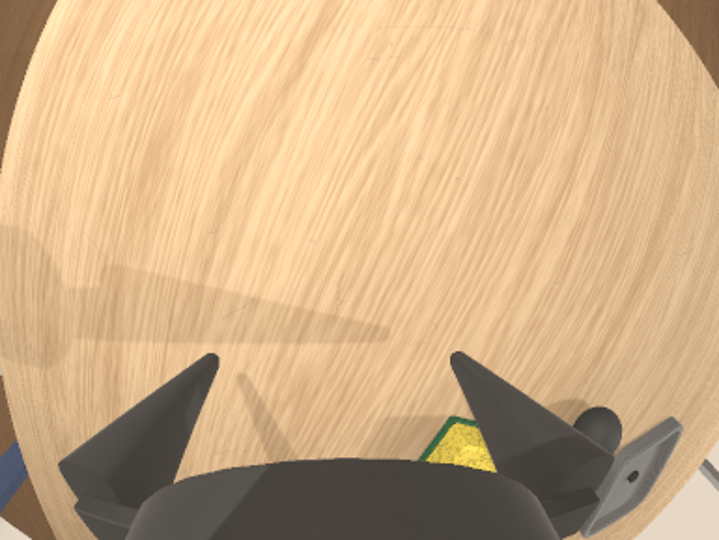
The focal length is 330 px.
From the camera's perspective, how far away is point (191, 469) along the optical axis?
16.9cm

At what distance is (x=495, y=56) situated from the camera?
12.7 cm

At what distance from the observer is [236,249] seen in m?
0.138

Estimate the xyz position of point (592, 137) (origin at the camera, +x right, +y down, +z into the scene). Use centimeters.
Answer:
(12.6, -7.4, 14.1)

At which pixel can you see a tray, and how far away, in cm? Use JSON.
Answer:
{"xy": [647, 481], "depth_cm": 24.4}

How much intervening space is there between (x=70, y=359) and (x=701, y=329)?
50.1cm

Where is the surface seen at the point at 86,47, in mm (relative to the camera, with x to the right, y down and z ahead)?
(-133, -117, 101)

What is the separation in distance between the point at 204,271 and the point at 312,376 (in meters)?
0.073

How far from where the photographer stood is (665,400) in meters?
0.210

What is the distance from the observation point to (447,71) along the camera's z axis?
0.127 m

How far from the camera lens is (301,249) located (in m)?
0.141

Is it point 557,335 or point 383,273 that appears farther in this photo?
point 557,335

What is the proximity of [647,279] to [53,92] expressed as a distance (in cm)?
37.1

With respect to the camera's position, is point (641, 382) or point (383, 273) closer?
point (383, 273)

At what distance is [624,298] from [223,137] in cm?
24.3

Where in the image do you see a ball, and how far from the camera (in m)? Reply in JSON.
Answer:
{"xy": [600, 426], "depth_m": 0.161}

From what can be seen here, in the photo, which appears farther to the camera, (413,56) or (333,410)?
(333,410)

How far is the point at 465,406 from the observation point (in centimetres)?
17.3

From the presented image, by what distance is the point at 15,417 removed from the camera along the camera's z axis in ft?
0.480
